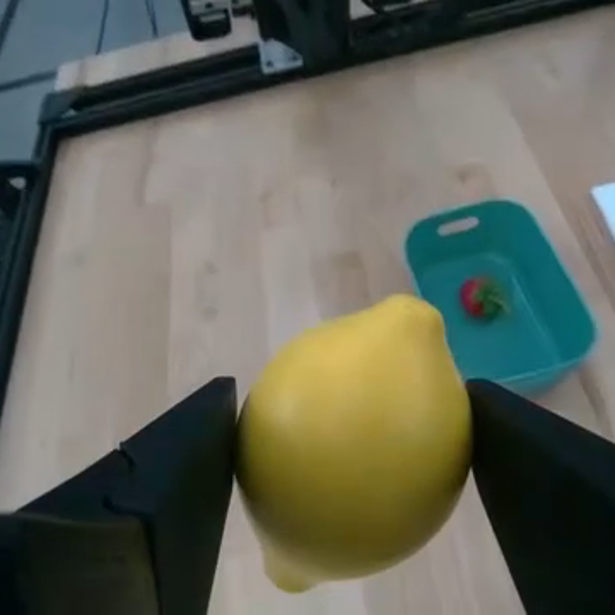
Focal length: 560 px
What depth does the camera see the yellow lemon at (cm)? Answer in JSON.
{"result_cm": 8.4}

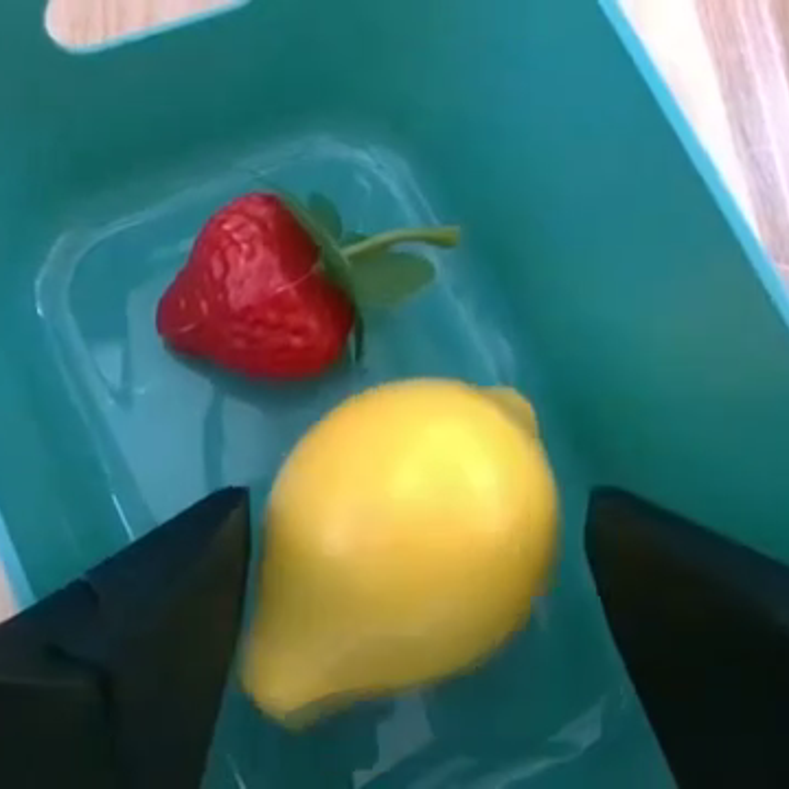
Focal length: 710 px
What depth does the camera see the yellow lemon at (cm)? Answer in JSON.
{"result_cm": 9.3}

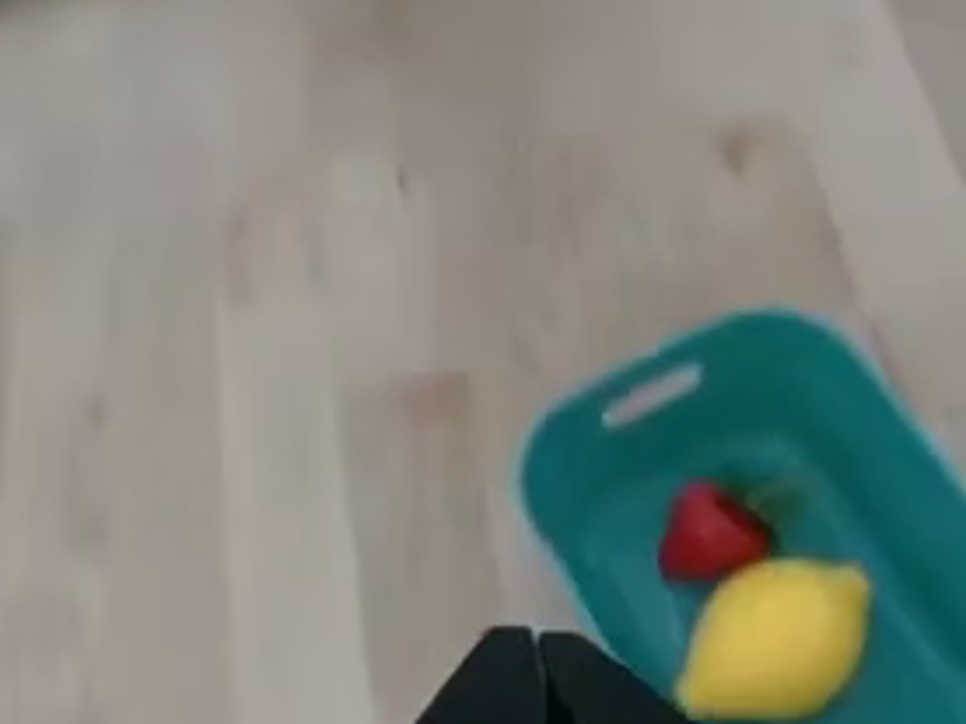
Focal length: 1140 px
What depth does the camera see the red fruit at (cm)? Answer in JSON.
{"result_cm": 33.3}

